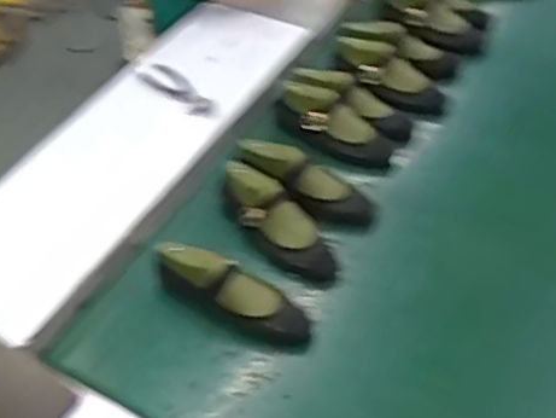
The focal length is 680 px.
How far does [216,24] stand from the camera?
139.2 cm

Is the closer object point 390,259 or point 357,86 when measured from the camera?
point 390,259

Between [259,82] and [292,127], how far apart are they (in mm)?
257

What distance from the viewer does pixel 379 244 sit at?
108.7 centimetres

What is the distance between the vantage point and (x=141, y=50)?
160.3cm

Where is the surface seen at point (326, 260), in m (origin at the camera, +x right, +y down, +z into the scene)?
(0.072, 0.076, 1.017)

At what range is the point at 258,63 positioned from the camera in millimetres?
1390

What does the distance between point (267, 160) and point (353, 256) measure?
0.665 ft

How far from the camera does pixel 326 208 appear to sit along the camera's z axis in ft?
3.474

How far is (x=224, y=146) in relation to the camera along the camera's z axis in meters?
1.128

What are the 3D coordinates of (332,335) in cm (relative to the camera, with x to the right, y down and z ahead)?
(7.8, 18.0, 97.7)

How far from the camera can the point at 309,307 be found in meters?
0.979

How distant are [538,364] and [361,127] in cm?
48.8

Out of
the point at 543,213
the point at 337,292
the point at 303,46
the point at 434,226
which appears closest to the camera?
the point at 337,292

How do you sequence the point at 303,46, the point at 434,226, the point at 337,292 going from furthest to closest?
the point at 303,46, the point at 434,226, the point at 337,292

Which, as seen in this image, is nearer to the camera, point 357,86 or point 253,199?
point 253,199

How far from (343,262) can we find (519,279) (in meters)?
0.310

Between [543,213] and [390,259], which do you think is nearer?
[390,259]

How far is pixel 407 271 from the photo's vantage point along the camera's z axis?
1088mm

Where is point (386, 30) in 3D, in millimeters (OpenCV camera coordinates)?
(199, -326, 1252)

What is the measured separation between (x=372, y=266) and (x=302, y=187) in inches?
6.49

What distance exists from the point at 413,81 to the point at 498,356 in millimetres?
514

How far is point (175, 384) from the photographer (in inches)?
36.15
